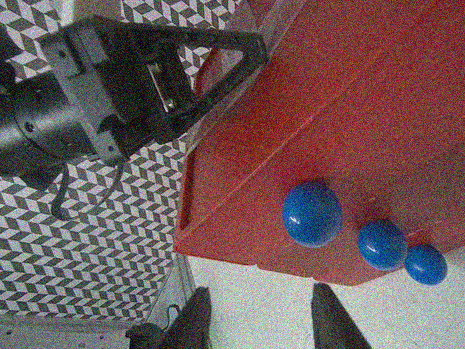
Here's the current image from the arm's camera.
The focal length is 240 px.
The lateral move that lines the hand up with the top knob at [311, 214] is 3 cm right.
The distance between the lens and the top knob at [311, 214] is 11 cm.
